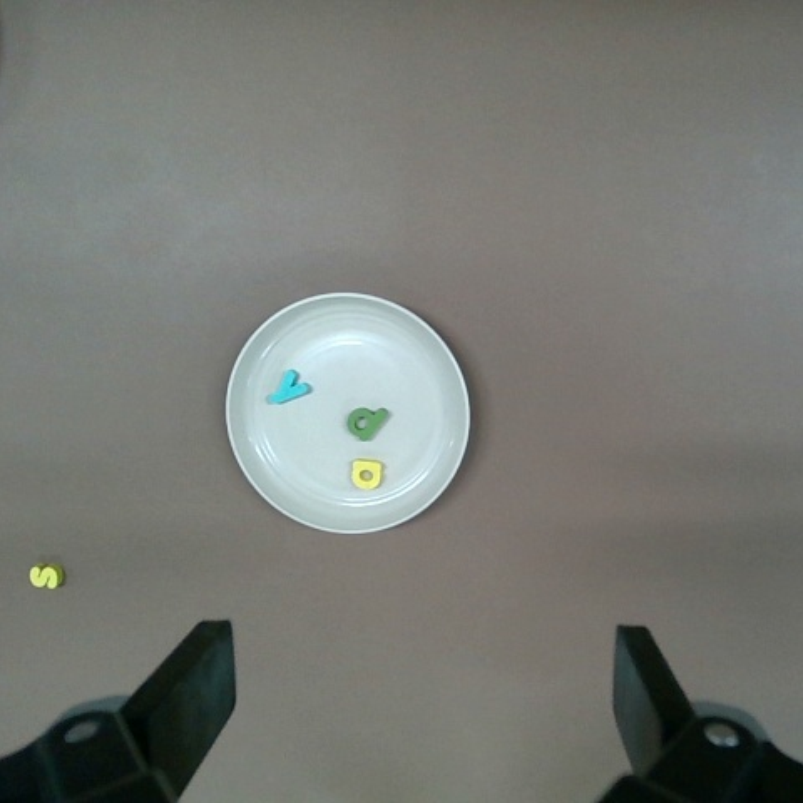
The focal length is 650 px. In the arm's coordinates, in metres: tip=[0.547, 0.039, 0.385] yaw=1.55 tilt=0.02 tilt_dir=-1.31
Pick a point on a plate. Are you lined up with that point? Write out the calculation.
Plate: at (347, 393)
Going straight down, the gripper lands at: (465, 423)
Error right in the picture ≈ -0.099 m
Error up in the picture ≈ 0.023 m
Picture right, in the arm's axes = (cos(yaw), sin(yaw)) = (cos(1.55), sin(1.55)) = (0.021, 1.000)
Picture up, in the arm's axes = (-sin(yaw), cos(yaw)) = (-1.000, 0.021)
Move = error right · picture right + error up · picture up = -0.099 · (0.021, 1.000) + 0.023 · (-1.000, 0.021) = (-0.025, -0.099) m
New position = tip + move = (0.547, 0.039) + (-0.025, -0.099) = (0.522, -0.060) m
Length of the move = √((-0.025)² + (-0.099)²) = 0.102 m
Lined up (within 0.02 m)? 0.102 ≥ 0.02, so no
